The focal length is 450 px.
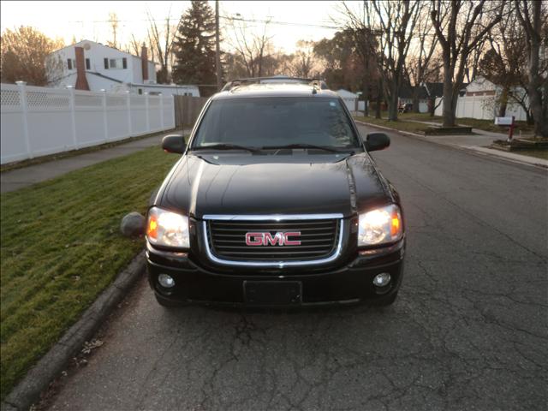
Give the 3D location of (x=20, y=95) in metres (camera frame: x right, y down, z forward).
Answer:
(-6.63, -2.88, 11.66)

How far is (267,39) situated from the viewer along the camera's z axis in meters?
59.0

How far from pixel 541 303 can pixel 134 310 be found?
3461 millimetres

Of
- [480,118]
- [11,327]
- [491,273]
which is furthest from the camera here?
[480,118]

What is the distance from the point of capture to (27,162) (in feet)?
39.2

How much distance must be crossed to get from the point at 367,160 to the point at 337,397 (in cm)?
201

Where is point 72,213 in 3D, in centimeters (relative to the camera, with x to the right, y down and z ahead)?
(-315, 13, 696)

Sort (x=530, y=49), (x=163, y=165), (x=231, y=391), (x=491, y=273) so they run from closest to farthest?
(x=231, y=391) < (x=491, y=273) < (x=163, y=165) < (x=530, y=49)

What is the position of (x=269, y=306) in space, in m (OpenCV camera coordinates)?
(-0.03, 0.67, 2.93)

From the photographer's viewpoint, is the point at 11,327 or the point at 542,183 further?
the point at 542,183

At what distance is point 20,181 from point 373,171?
885 cm

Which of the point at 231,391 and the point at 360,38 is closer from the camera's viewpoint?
the point at 231,391

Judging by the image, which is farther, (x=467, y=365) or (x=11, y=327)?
(x=11, y=327)

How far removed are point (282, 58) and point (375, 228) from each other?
74660 mm

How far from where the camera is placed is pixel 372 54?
36.5m

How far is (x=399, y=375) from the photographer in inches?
111

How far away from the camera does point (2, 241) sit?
5949mm

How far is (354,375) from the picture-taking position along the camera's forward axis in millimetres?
2836

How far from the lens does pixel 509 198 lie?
7938 millimetres

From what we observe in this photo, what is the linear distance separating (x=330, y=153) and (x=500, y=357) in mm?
2065

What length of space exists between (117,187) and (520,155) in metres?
12.1

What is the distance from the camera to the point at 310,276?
2867mm

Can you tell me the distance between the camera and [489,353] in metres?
3.04
